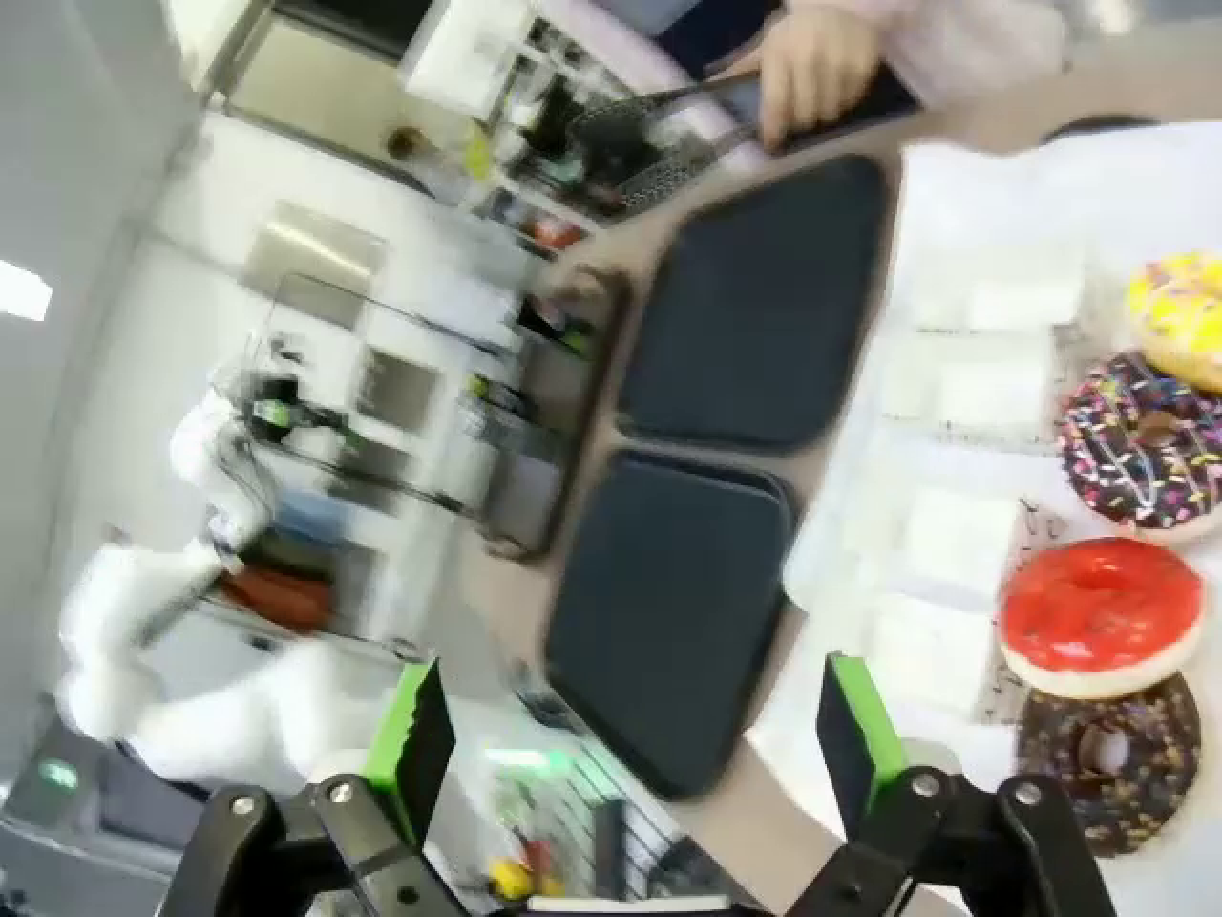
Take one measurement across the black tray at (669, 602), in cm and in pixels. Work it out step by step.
Actual size: about 25.2 cm
Edges: (618, 756), (714, 468)
Size in pixels = sqrt((714 - 618)^2 + (756 - 468)^2) = 304 px
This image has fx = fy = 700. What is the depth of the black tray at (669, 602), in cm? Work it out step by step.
Depth = focal length * actual size / size in pixels = 700 * 25.2 / 304 = 58.0 cm
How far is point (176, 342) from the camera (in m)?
3.465
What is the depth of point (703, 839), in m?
0.450
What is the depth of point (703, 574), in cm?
51.8
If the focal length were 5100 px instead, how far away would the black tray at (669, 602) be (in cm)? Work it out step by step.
Depth = focal length * actual size / size in pixels = 5100 * 25.2 / 304 = 422.8 cm
